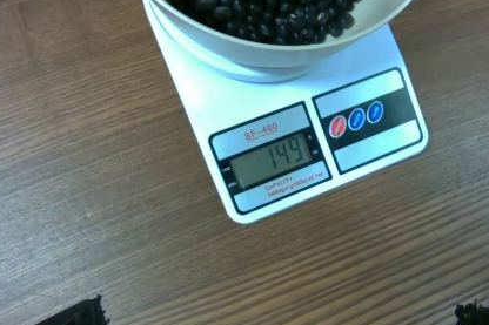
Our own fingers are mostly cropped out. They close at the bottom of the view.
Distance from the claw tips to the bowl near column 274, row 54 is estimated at thirteen centimetres.
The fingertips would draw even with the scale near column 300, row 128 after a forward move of seventeen centimetres.
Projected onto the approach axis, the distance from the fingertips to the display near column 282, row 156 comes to sixteen centimetres.
